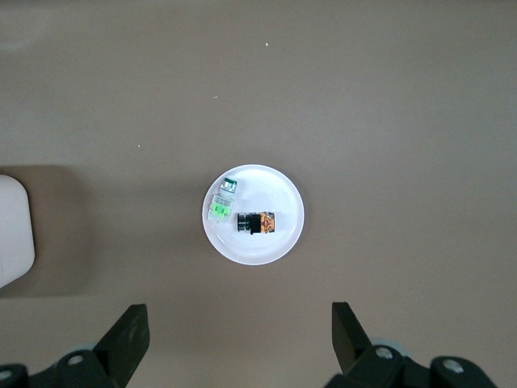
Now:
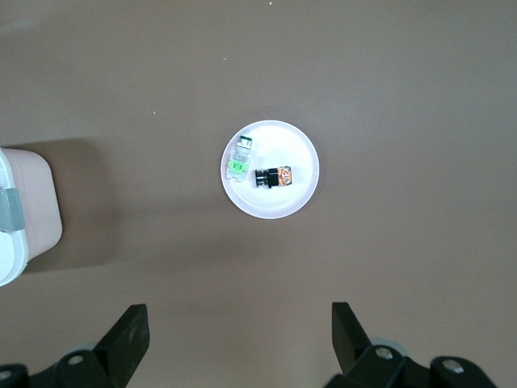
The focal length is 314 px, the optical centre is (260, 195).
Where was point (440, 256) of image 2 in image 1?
[423, 316]
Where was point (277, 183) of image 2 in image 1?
[259, 230]
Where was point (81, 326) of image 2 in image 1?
[47, 357]
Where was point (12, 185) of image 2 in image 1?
out of view
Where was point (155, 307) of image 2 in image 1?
hidden
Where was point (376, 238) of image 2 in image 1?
[358, 292]
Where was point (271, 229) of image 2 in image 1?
[251, 274]
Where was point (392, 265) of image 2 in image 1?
[372, 321]
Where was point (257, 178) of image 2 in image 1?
[239, 223]
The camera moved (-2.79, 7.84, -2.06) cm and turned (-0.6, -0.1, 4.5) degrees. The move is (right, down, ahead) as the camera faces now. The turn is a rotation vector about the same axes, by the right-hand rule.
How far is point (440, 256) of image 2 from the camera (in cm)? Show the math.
Same point in image 1: (423, 316)
Lens distortion: small
Corrected for the turn = (423, 316) rotated by (0.6, 0.1, -4.5) degrees = (432, 299)
Shift in y = 299 - 256 = 43 px
Pixels from centre = 299 - 195 = 104 px
Depth = (focal length * move down - pixels from centre * move ahead) / shift = (314 * 7.84 - 104 * (-2.06)) / 43 = (2461.76 - (-214.24)) / 43 = 2676 / 43 = 62.2 cm
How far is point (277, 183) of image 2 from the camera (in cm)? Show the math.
Same point in image 1: (259, 230)
Lens distortion: small
Corrected for the turn = (259, 230) rotated by (0.6, 0.1, -4.5) degrees = (262, 227)
Shift in y = 227 - 183 = 44 px
Pixels from centre = 227 - 195 = 32 px
Depth = (focal length * move down - pixels from centre * move ahead) / shift = (314 * 7.84 - 32 * (-2.06)) / 44 = (2461.76 - (-65.92)) / 44 = 2527.68 / 44 = 57.4 cm
